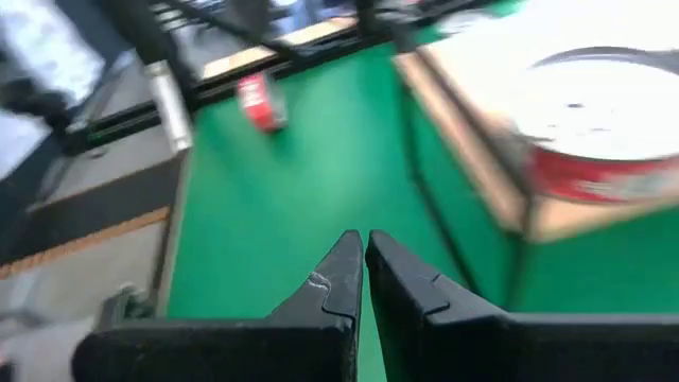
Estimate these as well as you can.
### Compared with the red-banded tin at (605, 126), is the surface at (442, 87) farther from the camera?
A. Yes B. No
A

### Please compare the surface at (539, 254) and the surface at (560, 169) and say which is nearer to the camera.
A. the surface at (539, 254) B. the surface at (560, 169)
B

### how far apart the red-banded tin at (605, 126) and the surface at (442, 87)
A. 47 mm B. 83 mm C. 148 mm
B

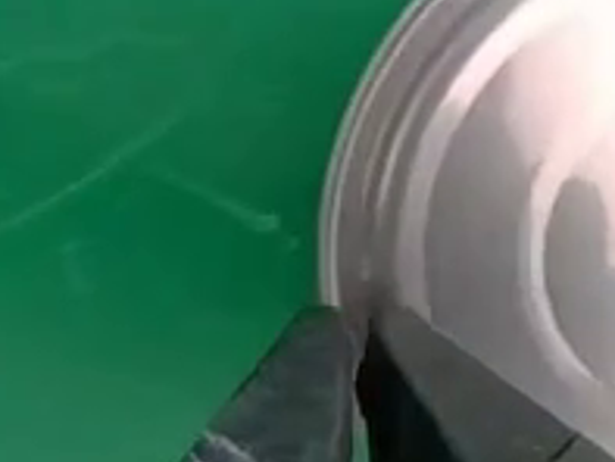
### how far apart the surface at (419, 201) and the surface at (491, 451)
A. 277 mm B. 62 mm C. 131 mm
B

